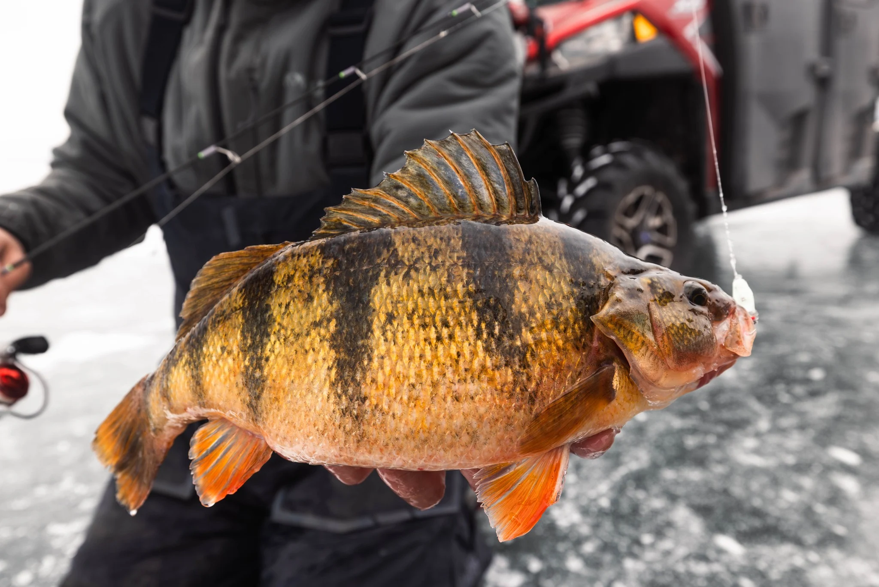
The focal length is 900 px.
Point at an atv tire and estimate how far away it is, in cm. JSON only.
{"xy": [633, 203], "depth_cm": 416.1}
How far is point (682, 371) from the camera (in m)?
1.483
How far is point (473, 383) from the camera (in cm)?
142.8
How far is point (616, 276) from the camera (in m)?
1.475
